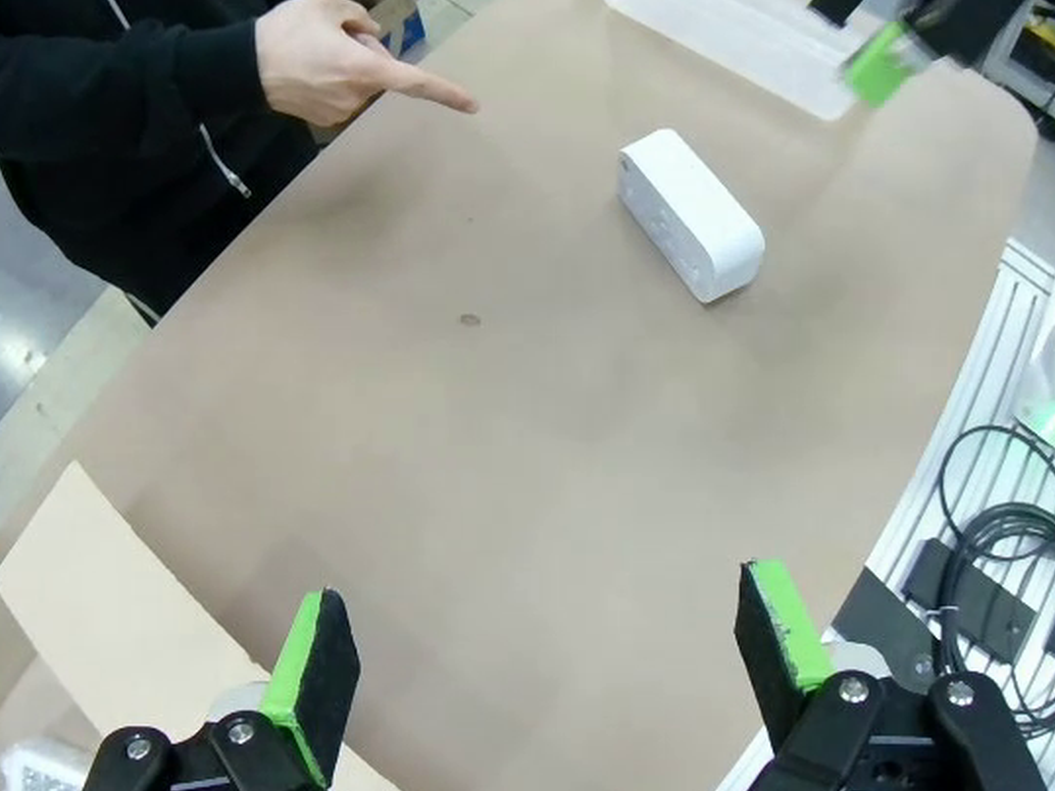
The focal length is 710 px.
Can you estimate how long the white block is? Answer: about 141 mm
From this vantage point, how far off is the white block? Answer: about 500 mm
